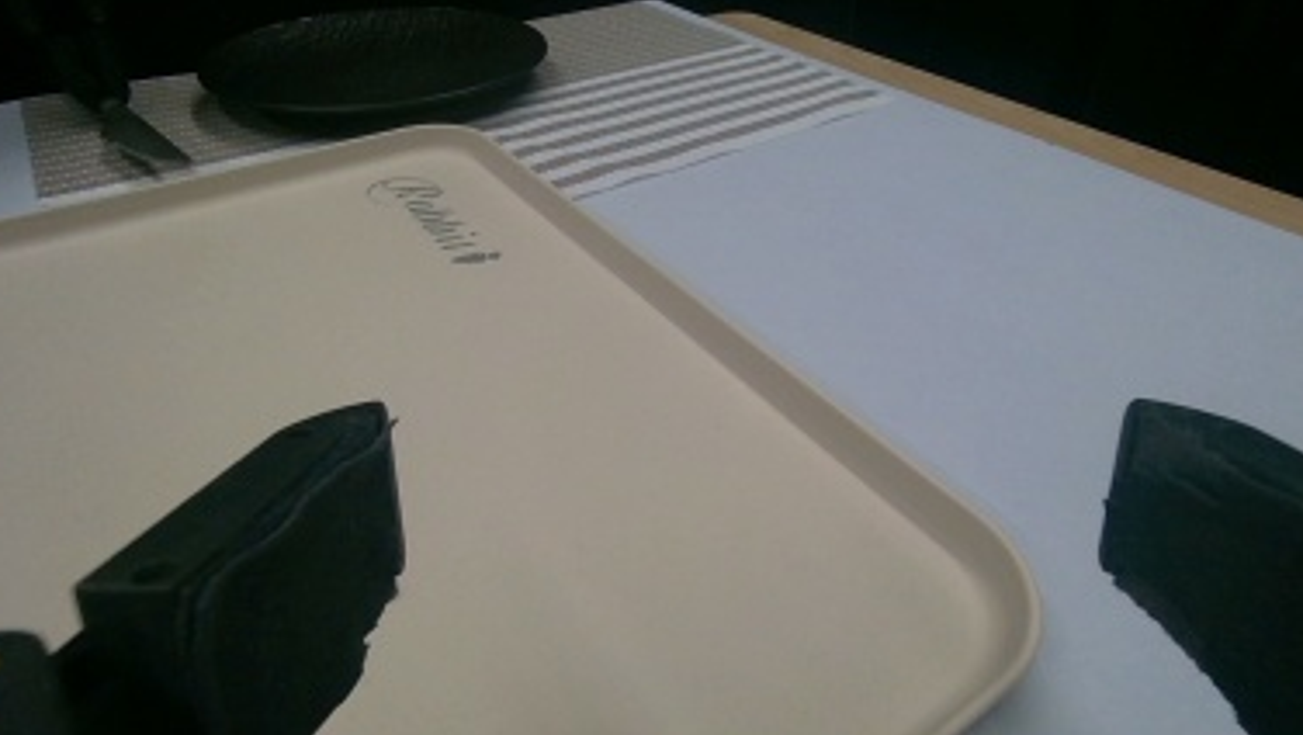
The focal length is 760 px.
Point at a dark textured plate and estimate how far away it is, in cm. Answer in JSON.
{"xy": [400, 60], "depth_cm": 50.8}
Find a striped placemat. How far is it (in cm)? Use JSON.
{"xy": [653, 91], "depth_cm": 48.8}
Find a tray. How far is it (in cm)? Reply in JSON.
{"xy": [712, 611], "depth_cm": 19.2}
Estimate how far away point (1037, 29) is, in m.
1.41
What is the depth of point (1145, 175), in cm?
40.7
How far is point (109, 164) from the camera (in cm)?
39.4
